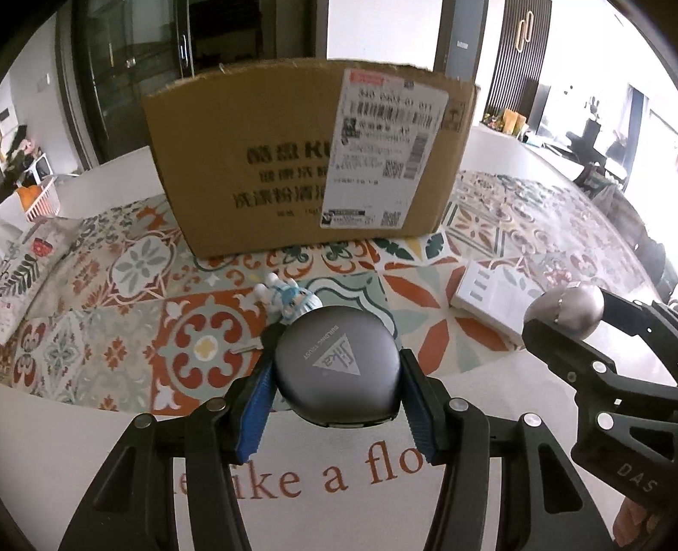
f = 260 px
Which sits closer to the camera, the spot at pixel (351, 304) or the spot at pixel (288, 373), in this frame? Tell me briefly.
Answer: The spot at pixel (288, 373) is closest.
How far off is the spot at pixel (249, 119) from the dark grey rounded case at (335, 369)? Tell me briefly.
Answer: Approximately 5.9 inches.
Depth reading at the dark grey rounded case at (335, 369)? Tell me briefly.
Answer: That's 3.8 inches.
